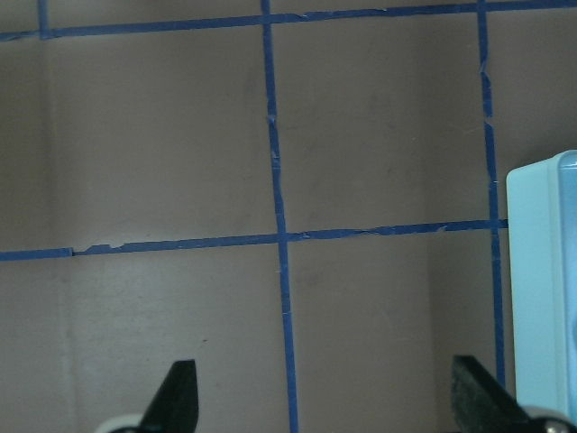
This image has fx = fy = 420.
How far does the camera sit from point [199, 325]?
46.9 cm
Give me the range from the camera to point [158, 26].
45.4 cm
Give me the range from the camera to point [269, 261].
46.7 cm
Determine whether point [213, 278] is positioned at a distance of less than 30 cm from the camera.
nope
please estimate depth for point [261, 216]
46.5 cm
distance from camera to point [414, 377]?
47.5 cm
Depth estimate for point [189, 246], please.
46.5 cm
